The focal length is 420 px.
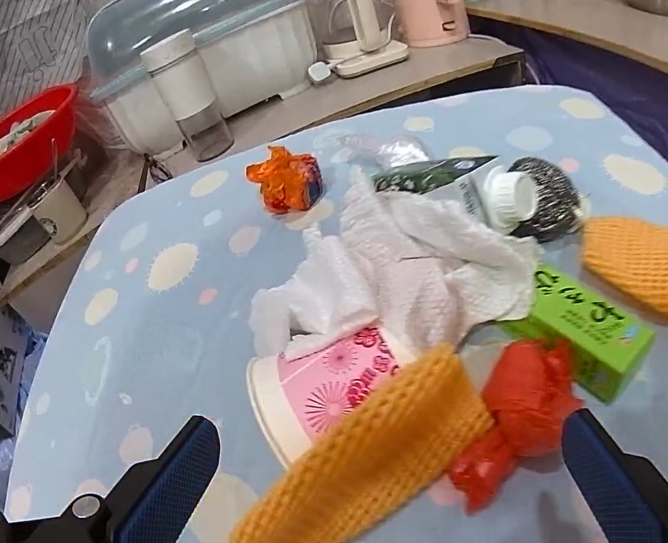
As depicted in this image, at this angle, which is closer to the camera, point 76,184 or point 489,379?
point 489,379

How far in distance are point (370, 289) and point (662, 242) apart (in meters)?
0.203

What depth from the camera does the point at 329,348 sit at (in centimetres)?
20.9

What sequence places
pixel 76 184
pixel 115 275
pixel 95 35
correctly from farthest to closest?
1. pixel 76 184
2. pixel 95 35
3. pixel 115 275

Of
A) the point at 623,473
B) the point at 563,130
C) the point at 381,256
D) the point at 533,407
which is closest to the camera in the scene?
the point at 623,473

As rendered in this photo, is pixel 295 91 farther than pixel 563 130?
Yes

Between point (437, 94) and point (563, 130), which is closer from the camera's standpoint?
point (563, 130)

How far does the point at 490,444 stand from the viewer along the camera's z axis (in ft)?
0.581

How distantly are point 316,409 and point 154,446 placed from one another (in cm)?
14.8

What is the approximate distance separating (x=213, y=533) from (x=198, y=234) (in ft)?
0.971

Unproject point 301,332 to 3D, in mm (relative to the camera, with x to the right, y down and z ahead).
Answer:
(-18, 33, 226)

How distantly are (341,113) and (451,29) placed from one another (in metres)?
0.329

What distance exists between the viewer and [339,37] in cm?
70.6

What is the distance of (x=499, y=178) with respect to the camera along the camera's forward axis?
8.46 inches

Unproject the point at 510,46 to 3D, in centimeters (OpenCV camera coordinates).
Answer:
(31.4, -42.7, 65.2)

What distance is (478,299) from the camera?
220mm

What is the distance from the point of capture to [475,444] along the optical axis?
18.3 centimetres

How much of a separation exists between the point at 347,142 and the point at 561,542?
35.6 cm

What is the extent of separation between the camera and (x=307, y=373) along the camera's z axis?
0.662 ft

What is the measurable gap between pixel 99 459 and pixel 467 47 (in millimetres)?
825

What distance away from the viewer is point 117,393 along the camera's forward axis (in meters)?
0.302

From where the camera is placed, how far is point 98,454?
26.5cm

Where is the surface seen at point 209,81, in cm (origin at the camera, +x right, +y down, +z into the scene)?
(-19.7, -29.0, 58.0)
